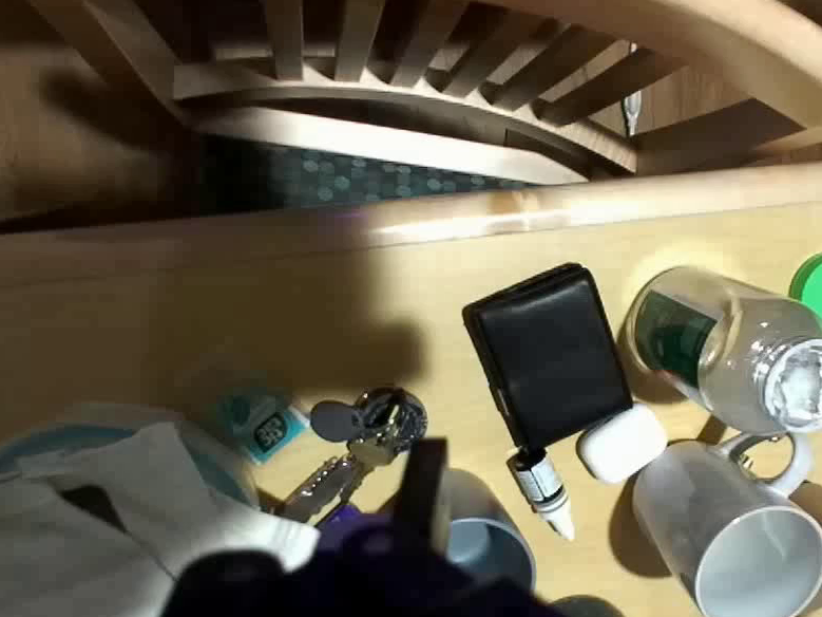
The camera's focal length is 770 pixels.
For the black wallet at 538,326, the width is 8.7 cm.
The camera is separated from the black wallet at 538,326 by 49.9 cm.
